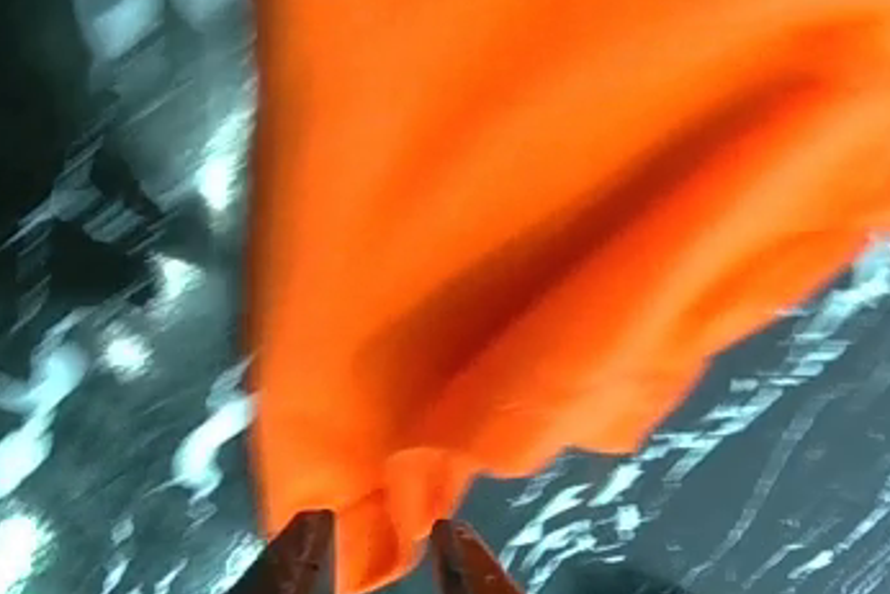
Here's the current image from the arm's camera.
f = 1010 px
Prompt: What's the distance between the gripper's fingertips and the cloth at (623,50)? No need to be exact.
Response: About 9cm.

